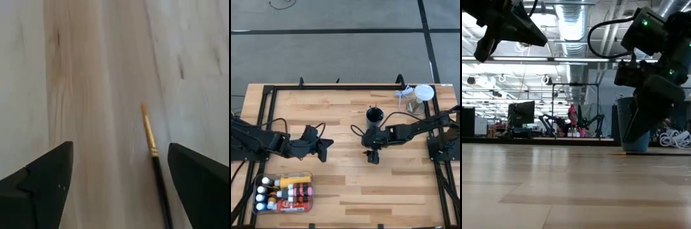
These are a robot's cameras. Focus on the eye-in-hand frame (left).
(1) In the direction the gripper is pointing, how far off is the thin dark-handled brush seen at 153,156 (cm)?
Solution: around 1.8 centimeters
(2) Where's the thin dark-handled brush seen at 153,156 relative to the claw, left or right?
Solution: right
